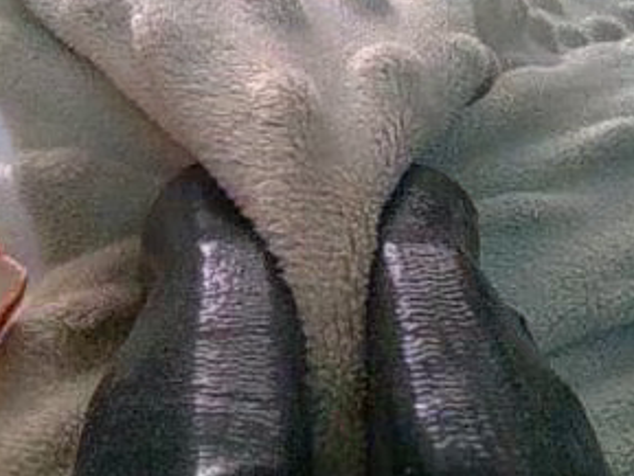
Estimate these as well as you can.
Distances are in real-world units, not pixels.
[INFO] Euclidean distance the spot at pixel x=49, y=202 to the spot at pixel x=332, y=123: 1.5in
[INFO] camera depth of the spot at pixel x=134, y=233: 4.1in
[INFO] the spot at pixel x=49, y=202 depth: 4.1in
[INFO] distance camera to the spot at pixel x=567, y=428: 2.6in
[INFO] the spot at pixel x=389, y=312 distance from lens: 2.7in
